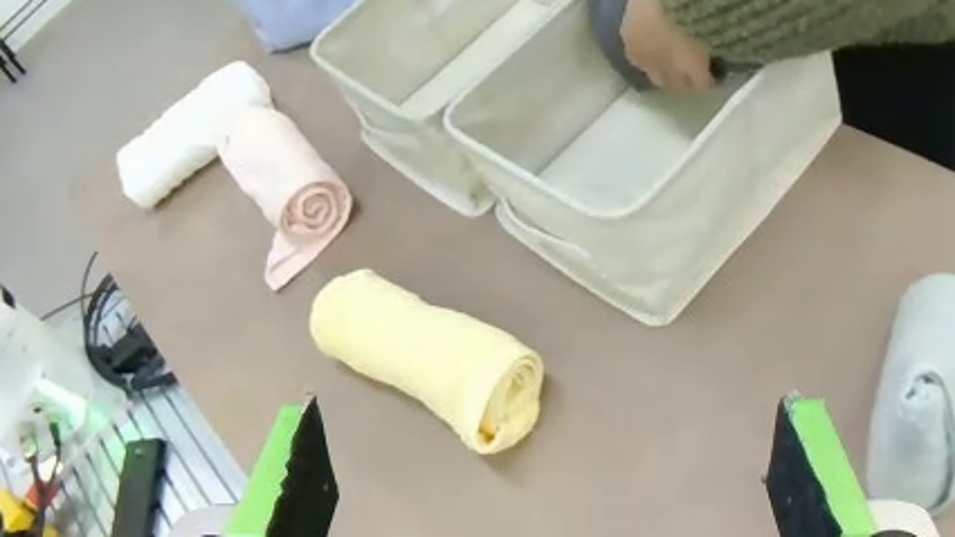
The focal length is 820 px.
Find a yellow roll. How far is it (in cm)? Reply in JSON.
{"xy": [475, 376], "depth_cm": 57.8}
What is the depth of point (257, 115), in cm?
88.9
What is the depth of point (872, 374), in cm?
56.8
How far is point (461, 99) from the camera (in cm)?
68.7
